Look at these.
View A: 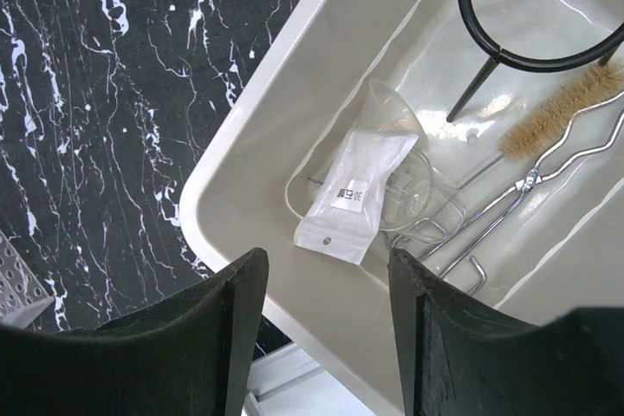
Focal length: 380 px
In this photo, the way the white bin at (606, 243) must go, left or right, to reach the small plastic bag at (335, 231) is left.
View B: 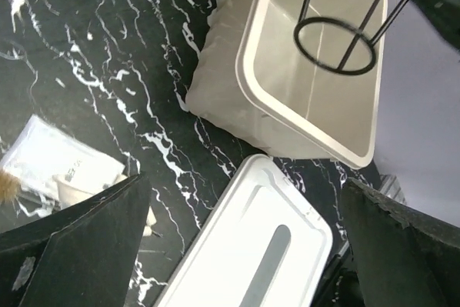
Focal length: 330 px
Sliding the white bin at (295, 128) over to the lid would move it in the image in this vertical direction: down.
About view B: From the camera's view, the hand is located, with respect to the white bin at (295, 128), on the left.
